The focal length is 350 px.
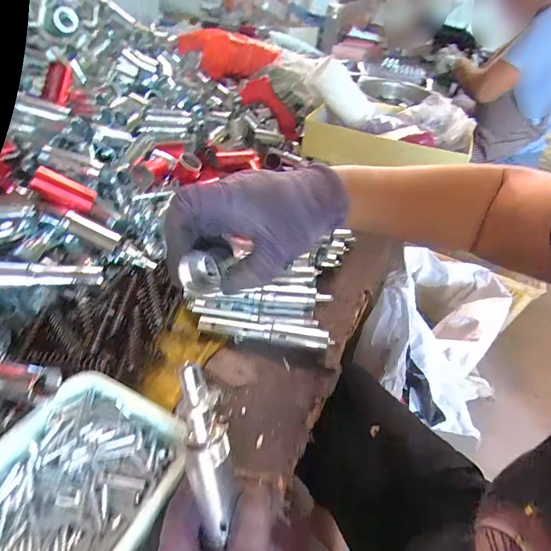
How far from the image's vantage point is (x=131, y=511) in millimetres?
236

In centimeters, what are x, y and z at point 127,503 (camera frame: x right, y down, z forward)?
(-10.2, 15.7, 23.9)

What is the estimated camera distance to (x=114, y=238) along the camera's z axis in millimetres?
407

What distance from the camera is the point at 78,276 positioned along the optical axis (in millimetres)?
367

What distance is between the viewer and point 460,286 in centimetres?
104.0

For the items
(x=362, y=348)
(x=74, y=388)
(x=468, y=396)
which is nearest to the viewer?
(x=74, y=388)

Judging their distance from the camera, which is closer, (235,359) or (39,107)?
(235,359)

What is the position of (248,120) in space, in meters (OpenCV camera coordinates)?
(-0.054, -0.309, 0.687)

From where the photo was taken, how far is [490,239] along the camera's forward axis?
313 mm

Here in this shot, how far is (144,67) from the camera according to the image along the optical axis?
0.612 meters

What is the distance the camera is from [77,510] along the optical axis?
24.3cm

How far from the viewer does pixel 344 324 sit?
420 millimetres

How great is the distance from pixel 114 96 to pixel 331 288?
0.425 meters

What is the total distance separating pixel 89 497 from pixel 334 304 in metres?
0.306

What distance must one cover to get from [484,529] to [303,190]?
0.797 ft

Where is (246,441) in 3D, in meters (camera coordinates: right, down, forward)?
(-0.026, 0.147, 0.306)

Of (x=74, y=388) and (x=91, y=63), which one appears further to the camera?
(x=91, y=63)

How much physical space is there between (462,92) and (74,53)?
63.28 inches

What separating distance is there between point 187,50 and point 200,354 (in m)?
0.668

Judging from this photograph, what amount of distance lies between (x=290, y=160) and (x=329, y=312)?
1.092 feet

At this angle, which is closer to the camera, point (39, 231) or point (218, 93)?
point (39, 231)

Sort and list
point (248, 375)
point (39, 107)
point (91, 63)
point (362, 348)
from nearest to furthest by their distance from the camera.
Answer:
point (248, 375) → point (39, 107) → point (91, 63) → point (362, 348)

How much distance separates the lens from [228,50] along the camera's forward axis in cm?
72.3
